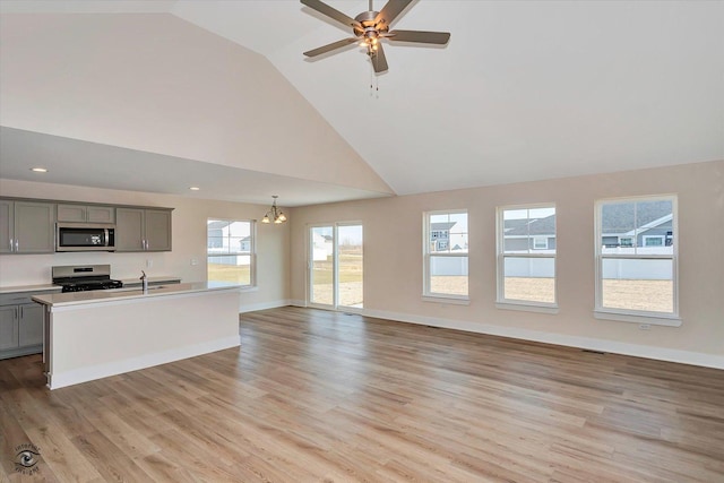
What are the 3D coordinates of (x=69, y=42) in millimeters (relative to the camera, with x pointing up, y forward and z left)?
(1609, 3111, 2364)

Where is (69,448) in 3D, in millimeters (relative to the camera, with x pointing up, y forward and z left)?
(-1478, 2748, 2088)

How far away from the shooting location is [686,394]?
144 inches

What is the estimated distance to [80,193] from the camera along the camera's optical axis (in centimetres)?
591

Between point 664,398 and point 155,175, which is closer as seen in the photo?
point 664,398

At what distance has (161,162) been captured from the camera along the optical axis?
4223 millimetres

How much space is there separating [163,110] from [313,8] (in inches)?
87.8

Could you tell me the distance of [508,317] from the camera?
5.96m

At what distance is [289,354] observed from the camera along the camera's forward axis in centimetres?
505

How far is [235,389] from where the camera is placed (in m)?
3.83

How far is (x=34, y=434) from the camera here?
293 centimetres

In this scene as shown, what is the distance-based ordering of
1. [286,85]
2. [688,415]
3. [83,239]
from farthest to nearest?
[83,239] → [286,85] → [688,415]

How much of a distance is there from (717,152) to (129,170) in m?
6.75

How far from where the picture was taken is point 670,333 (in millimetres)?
4684

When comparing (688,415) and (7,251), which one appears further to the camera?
(7,251)

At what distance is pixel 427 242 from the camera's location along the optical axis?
6.97 metres

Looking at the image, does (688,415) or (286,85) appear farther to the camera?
(286,85)

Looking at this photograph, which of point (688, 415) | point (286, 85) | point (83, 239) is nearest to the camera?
point (688, 415)

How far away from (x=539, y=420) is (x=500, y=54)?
335cm

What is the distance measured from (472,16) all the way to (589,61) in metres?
1.18

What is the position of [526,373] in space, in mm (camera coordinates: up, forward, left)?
(-1459, 4242, -1814)

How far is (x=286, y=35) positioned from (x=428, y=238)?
411 centimetres

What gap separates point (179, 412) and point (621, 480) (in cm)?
332
